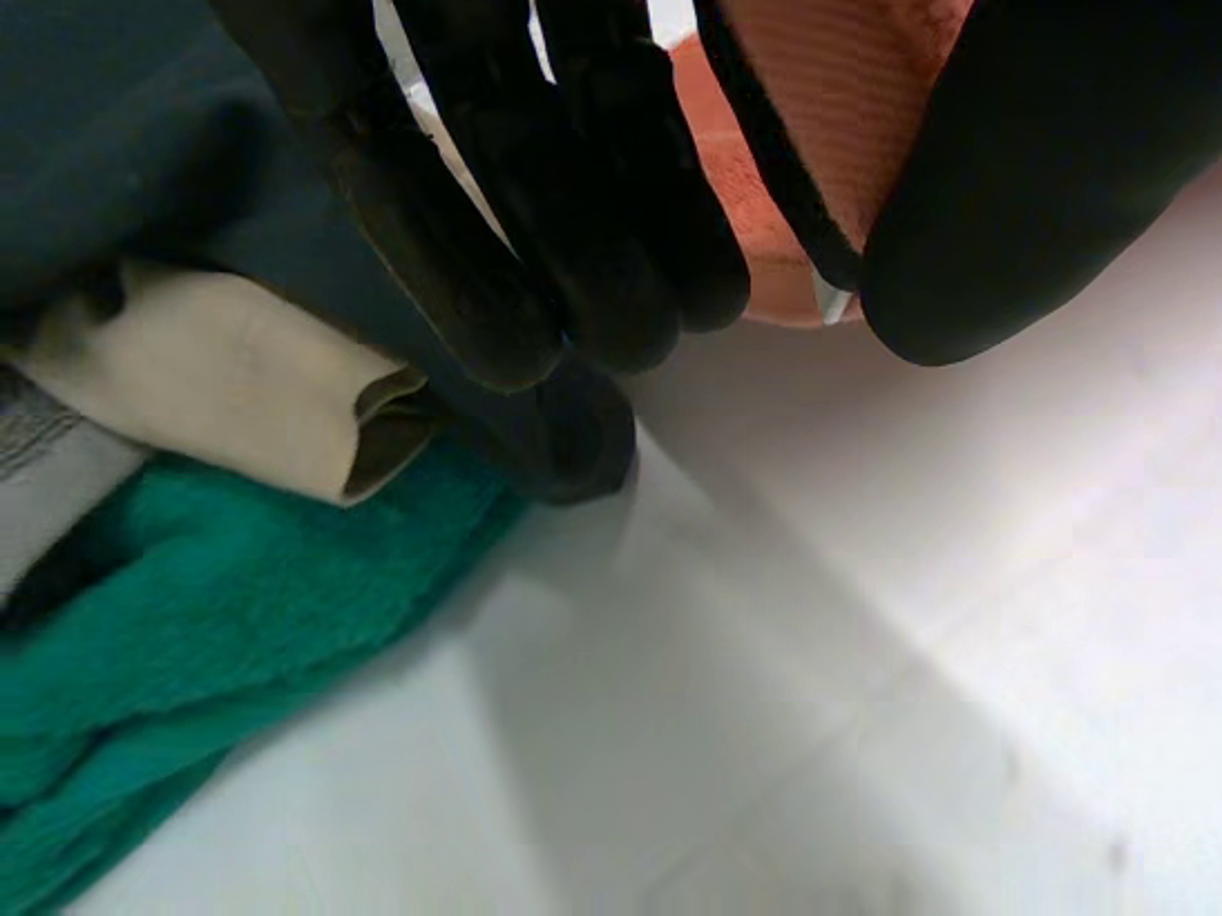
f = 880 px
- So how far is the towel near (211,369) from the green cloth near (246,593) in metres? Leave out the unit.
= 0.056
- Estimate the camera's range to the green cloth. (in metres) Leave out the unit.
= 0.211
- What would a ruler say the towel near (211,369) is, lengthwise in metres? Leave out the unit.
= 0.097
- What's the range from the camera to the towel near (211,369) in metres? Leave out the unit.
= 0.196
